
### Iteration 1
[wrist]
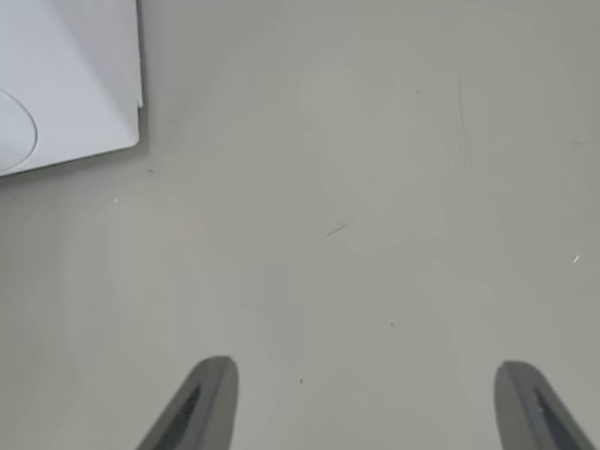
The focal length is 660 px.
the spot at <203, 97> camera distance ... 49.6 cm

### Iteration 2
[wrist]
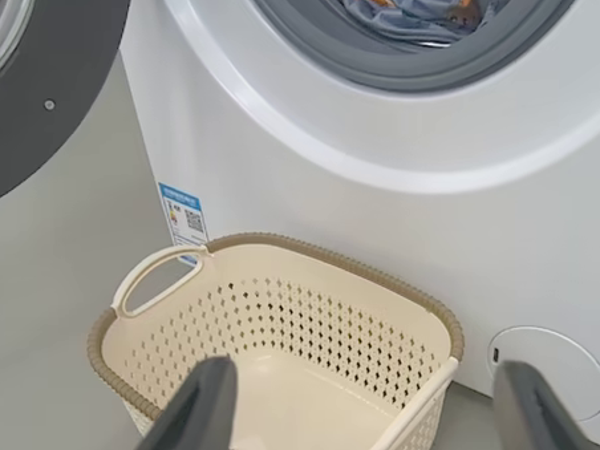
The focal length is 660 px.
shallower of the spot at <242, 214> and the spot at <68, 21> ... the spot at <68, 21>
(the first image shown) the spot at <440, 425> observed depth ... 35.1 cm

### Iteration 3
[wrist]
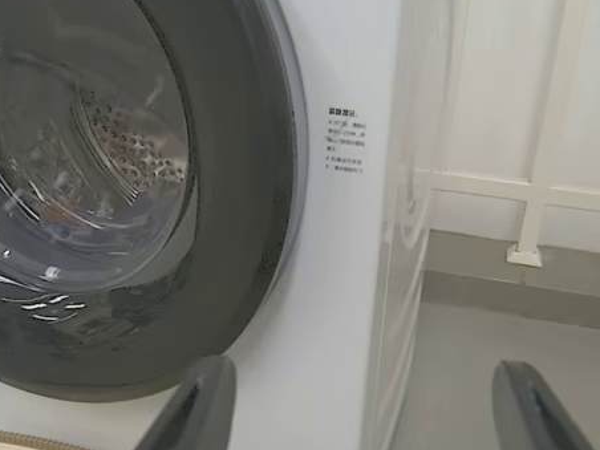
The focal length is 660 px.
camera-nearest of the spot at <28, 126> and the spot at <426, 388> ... the spot at <28, 126>
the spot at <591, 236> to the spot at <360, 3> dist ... 105.3 cm

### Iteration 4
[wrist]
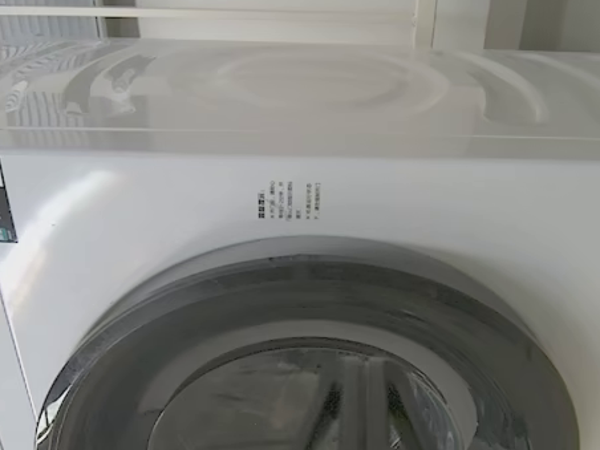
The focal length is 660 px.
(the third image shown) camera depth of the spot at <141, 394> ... 54.5 cm

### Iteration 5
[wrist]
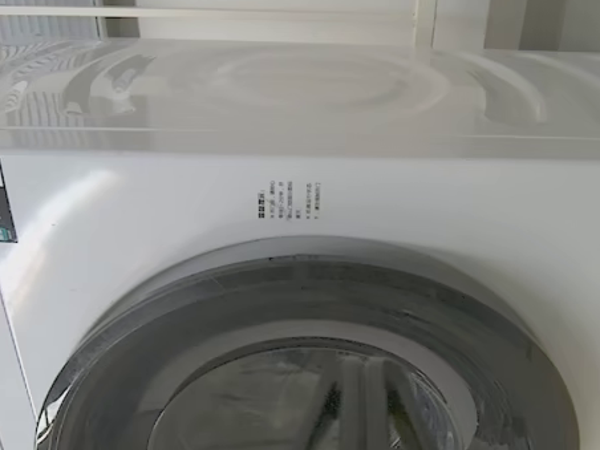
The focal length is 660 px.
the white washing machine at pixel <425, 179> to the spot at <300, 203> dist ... 8.7 cm
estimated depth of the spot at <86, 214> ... 45.3 cm
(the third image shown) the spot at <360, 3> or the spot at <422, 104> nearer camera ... the spot at <360, 3>
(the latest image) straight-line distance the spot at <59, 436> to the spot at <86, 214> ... 17.7 cm
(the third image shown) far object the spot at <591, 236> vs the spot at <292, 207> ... the spot at <591, 236>
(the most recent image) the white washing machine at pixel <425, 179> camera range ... 44.4 cm
